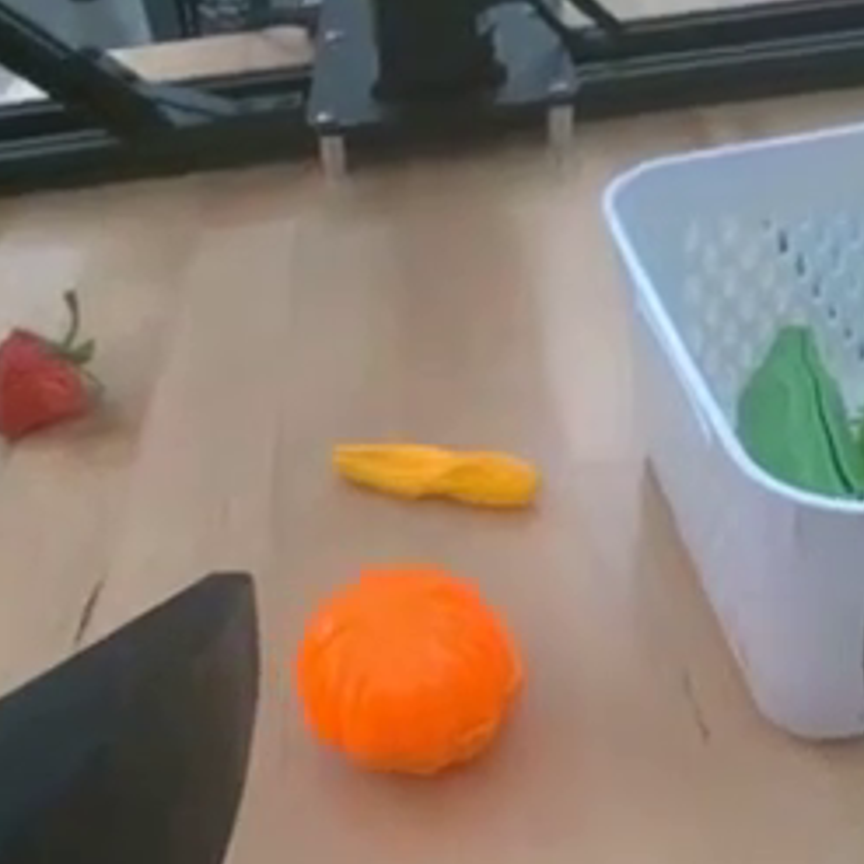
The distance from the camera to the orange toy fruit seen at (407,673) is 25.9 cm.
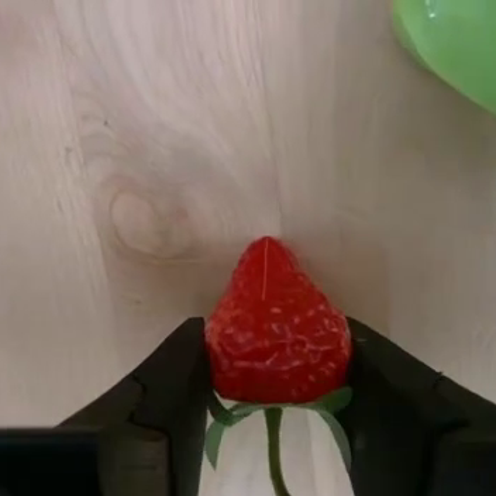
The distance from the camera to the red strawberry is 7.7 cm.
